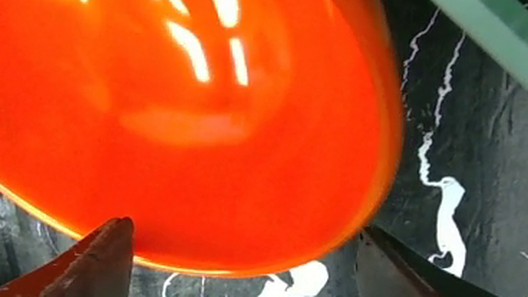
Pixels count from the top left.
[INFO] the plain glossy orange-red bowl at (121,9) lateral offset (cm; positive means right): -3.2
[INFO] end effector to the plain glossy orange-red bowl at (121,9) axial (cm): 4.9
